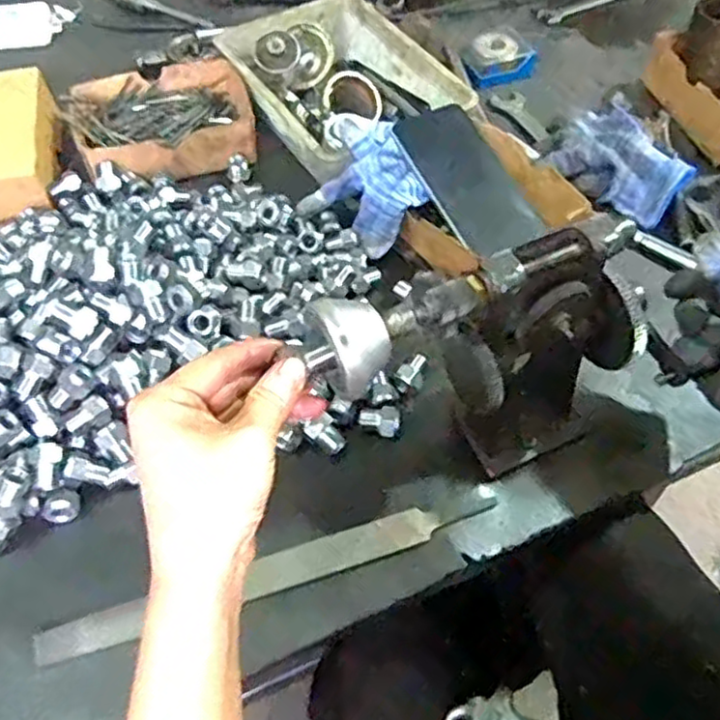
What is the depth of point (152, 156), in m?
0.695
